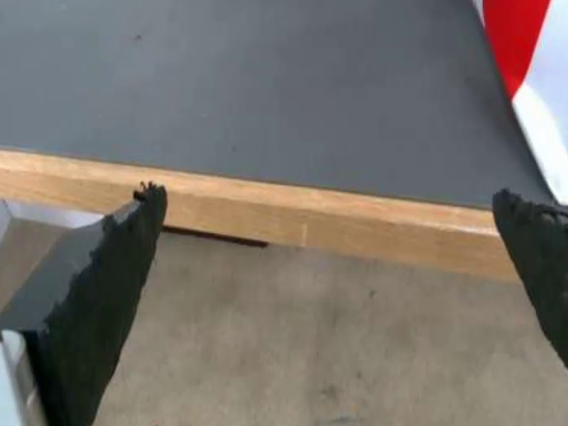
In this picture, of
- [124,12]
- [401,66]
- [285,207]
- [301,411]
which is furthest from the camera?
[301,411]

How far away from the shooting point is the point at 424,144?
0.848ft

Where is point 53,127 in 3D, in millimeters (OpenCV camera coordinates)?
(-176, -49, 315)

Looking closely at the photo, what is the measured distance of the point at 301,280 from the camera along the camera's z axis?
116.7 centimetres

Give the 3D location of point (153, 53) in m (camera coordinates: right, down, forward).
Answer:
(-0.117, -0.108, 0.369)

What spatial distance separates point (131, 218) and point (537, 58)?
208mm

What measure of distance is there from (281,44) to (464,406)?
2.731ft

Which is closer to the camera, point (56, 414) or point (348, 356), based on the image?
point (56, 414)

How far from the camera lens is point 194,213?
10.65 inches

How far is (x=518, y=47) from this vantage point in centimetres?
21.7

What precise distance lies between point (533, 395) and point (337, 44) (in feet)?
2.929

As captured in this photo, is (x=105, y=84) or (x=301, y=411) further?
(x=301, y=411)

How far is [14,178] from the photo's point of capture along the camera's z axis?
30.5 cm

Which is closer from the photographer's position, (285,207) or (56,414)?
(56,414)

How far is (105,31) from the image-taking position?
0.407 m

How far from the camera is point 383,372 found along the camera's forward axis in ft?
3.221

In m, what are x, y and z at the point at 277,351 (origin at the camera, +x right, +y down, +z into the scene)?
(-0.016, 0.266, 1.041)

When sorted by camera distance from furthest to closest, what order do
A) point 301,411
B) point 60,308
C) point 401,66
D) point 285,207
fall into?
point 301,411
point 401,66
point 285,207
point 60,308

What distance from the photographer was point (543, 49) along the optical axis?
200 mm

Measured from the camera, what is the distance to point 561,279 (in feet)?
0.323

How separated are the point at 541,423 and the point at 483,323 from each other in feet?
0.698

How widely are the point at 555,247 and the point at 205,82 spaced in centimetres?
27.9

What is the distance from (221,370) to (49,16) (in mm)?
743
